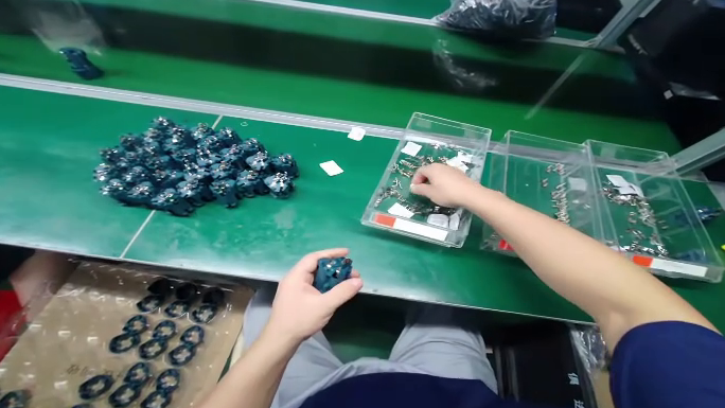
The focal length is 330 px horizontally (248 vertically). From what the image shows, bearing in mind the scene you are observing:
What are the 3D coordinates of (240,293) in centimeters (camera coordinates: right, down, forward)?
(-28.7, 27.9, 78.6)

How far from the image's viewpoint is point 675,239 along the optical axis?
0.609m

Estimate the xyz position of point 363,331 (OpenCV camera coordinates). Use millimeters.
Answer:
(1, 548, 1101)

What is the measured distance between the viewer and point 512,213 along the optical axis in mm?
414

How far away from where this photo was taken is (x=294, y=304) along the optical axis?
0.351 metres

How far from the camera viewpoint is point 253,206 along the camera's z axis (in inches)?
21.73

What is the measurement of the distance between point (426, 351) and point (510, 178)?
0.462 meters

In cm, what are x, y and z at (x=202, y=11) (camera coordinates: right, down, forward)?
(-56.9, -90.7, 113.4)

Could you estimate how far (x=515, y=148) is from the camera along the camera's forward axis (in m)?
0.707

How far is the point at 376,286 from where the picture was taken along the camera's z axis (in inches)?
19.26

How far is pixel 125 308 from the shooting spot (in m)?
0.767

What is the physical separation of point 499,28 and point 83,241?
115.4 centimetres

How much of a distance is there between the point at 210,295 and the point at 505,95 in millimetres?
1351

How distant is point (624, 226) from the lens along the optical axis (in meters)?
0.616

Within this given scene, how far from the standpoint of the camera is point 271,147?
623 mm
